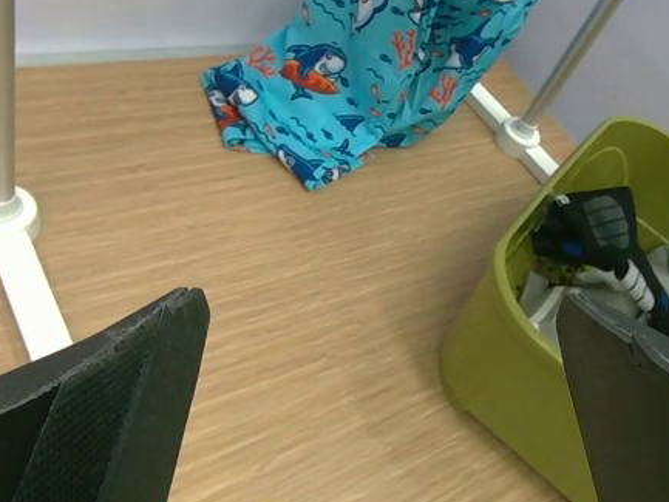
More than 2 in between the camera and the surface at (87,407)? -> yes
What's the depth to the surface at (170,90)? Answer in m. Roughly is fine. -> Depth: 0.69 m.
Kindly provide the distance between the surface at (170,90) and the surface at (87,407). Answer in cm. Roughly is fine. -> Somewhere around 65 cm.
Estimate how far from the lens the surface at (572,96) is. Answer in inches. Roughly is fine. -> Roughly 36 in from the viewpoint.
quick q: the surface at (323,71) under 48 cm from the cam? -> no
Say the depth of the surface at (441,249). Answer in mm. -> The surface at (441,249) sits about 669 mm away.
